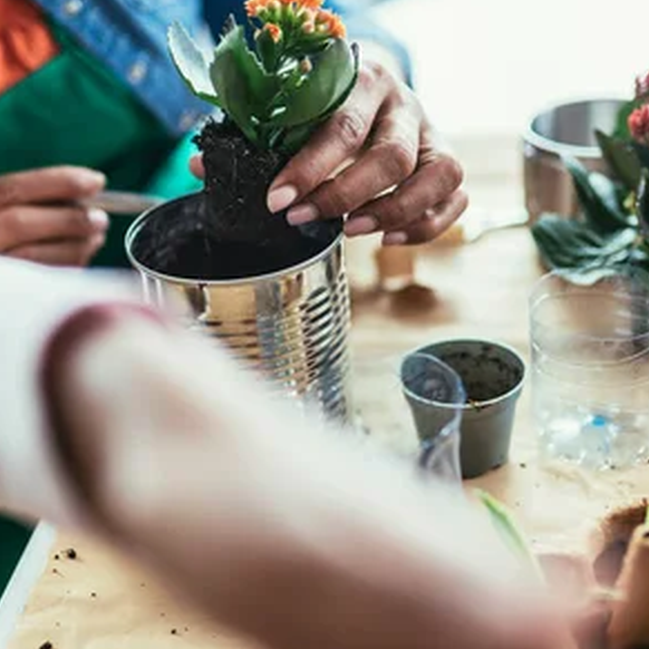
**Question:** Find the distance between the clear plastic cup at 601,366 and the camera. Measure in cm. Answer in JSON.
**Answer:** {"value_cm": 88.9}

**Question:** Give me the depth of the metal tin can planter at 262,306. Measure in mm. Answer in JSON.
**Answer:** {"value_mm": 826}

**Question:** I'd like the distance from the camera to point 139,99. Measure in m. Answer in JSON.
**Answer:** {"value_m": 1.122}

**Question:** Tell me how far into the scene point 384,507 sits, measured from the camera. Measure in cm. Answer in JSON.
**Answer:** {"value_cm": 54.8}

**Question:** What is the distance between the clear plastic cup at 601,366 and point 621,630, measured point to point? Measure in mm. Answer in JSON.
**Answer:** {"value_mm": 212}

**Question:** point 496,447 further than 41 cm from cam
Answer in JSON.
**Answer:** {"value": true}

